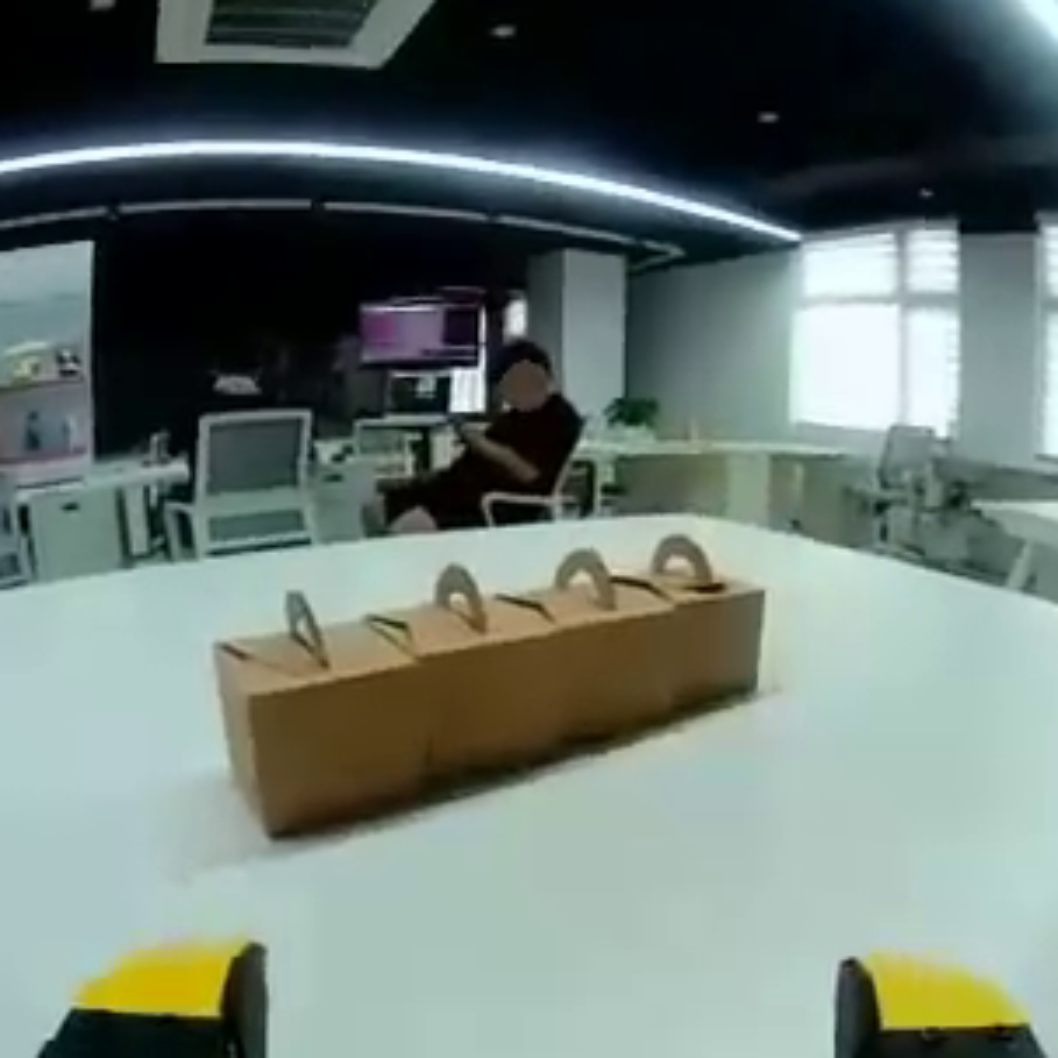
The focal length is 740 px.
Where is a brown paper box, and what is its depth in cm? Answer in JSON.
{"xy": [326, 707], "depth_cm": 36.2}
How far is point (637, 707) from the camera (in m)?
0.498
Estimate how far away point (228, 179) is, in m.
3.958
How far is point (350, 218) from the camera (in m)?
4.896
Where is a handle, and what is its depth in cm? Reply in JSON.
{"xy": [574, 567], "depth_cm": 51.2}
